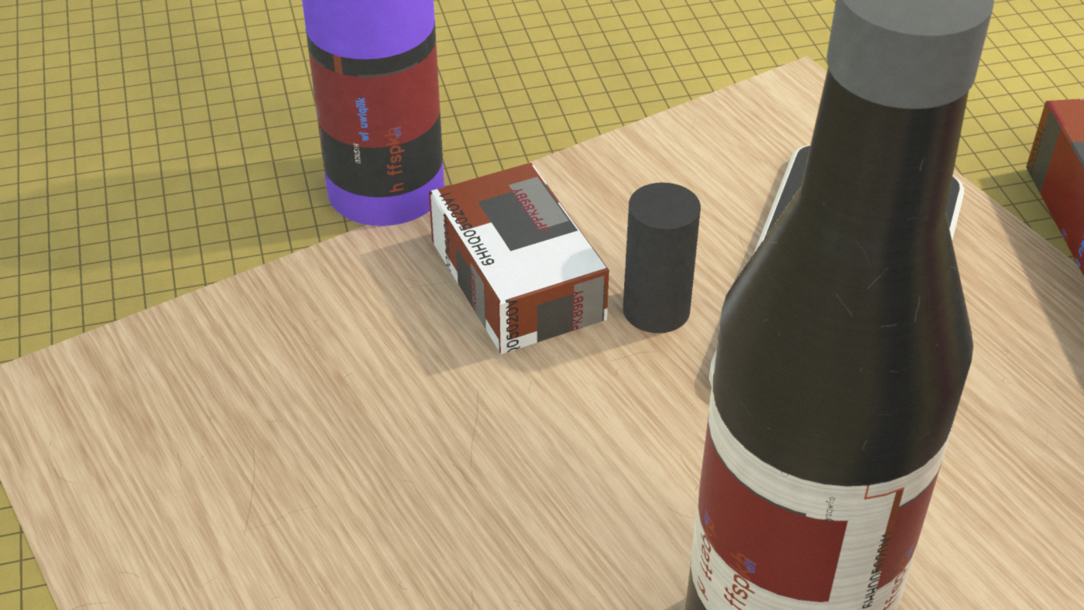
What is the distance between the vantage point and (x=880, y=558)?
14.59 inches

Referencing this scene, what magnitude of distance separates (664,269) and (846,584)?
0.17 metres

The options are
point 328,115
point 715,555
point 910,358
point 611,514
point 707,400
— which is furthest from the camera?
point 328,115

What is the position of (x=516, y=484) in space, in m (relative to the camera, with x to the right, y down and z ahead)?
(-0.008, 0.061, 0.492)

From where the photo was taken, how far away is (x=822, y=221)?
0.32 meters

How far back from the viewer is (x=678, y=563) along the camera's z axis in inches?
18.48

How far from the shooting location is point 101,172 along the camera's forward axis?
61.2 centimetres

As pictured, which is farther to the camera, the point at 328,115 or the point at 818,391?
the point at 328,115

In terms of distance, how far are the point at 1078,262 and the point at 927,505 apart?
0.771ft

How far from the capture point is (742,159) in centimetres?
61.8

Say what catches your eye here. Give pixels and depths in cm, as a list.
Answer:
- box (518,257): 53.4 cm

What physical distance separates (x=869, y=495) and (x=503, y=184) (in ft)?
0.82

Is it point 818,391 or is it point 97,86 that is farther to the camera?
point 97,86

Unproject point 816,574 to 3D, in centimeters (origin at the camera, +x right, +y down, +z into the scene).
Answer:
(7.0, 6.8, 37.1)

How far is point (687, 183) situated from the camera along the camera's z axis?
606 mm

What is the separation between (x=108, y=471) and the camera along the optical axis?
1.627 feet

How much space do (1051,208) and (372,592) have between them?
12.50 inches

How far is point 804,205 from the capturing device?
1.052 feet
